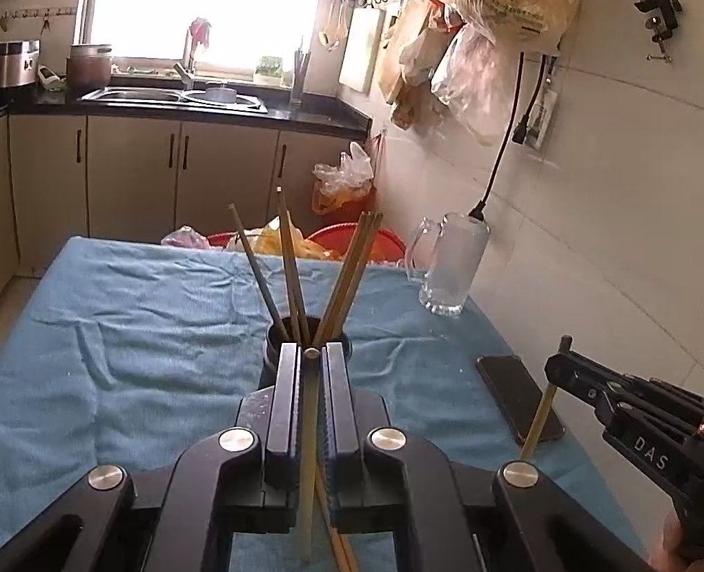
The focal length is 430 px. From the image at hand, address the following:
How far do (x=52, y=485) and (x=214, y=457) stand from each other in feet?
1.10

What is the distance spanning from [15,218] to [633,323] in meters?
2.02

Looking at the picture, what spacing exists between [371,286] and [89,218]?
4.380ft

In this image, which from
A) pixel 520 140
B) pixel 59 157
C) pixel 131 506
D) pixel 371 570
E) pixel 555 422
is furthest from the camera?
pixel 59 157

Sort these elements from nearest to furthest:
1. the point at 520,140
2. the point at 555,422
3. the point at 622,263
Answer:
1. the point at 555,422
2. the point at 622,263
3. the point at 520,140

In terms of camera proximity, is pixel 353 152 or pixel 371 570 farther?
pixel 353 152

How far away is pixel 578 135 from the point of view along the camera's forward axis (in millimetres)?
640

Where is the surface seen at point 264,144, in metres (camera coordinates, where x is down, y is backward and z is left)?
(-0.529, -1.507, 0.327)

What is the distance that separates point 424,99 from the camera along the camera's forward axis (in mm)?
1143

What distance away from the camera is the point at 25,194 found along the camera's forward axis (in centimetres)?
131.2

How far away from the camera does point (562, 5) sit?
55.4 centimetres

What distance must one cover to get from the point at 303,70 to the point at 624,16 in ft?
5.28

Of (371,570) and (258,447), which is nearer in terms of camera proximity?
(258,447)

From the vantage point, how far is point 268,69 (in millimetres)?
1867

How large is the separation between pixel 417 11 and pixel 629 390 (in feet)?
3.91

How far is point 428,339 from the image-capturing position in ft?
2.05

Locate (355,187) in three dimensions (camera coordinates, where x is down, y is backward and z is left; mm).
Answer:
(-340, -1442, -13)

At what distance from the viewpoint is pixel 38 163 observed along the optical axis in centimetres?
126.8

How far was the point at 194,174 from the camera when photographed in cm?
149.5

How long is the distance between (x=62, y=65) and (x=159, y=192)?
94.6 cm

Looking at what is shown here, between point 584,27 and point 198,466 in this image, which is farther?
point 584,27

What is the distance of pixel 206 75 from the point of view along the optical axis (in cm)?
183.1

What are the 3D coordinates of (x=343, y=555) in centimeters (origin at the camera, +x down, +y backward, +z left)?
(23.0, -30.9, 0.2)
